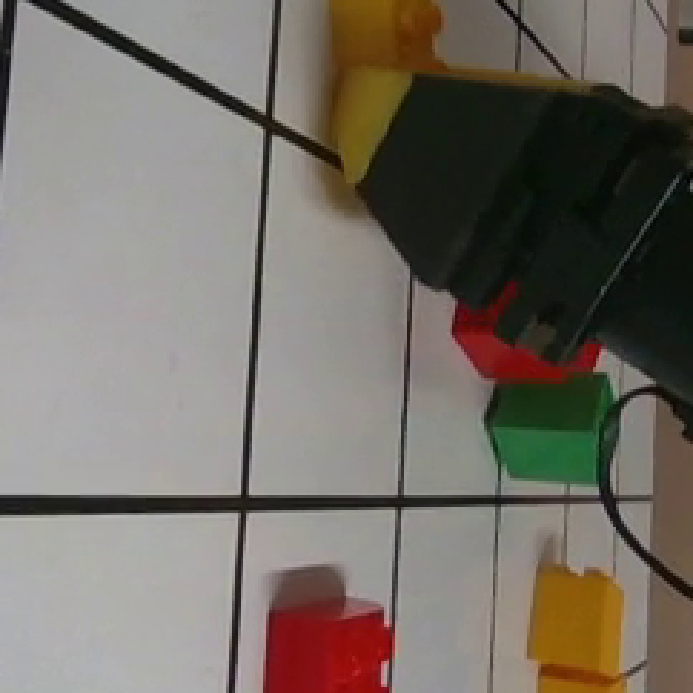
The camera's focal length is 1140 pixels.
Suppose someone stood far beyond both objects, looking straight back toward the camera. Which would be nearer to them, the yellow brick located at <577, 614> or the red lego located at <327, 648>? the yellow brick
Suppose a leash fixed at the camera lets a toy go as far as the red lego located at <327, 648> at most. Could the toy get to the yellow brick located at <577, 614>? no
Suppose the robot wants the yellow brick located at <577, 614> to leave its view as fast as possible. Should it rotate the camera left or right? left
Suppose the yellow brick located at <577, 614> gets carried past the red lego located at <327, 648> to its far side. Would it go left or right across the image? left
